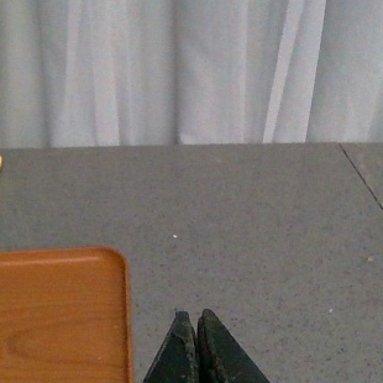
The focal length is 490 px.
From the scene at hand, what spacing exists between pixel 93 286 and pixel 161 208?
15.1cm

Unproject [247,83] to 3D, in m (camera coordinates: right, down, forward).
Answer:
(0.072, -0.140, 0.654)

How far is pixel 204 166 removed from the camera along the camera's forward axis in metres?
0.665

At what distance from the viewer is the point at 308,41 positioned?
24.63 inches

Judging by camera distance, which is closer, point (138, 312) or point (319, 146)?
point (138, 312)

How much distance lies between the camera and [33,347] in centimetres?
38.6

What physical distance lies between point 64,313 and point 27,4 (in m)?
0.399

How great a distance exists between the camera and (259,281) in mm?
469

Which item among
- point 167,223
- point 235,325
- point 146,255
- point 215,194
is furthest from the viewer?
point 215,194

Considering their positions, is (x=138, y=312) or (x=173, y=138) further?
(x=173, y=138)

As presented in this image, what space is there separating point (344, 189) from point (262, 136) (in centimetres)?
14.6

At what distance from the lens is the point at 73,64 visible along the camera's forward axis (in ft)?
2.052

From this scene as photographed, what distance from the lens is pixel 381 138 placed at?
2.446 ft

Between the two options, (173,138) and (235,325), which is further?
(173,138)

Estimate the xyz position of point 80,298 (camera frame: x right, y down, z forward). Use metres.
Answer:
(-0.101, 0.097, 0.438)

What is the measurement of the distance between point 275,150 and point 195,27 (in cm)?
20.6

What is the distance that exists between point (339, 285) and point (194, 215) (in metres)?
0.175

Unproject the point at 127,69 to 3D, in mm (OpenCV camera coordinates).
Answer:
(-85, -161, 654)

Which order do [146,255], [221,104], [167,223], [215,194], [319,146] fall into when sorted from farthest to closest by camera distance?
[319,146] → [221,104] → [215,194] → [167,223] → [146,255]

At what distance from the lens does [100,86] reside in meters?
0.652

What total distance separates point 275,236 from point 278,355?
16.3 cm

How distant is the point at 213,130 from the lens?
0.694 m

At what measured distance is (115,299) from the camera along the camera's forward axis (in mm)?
438
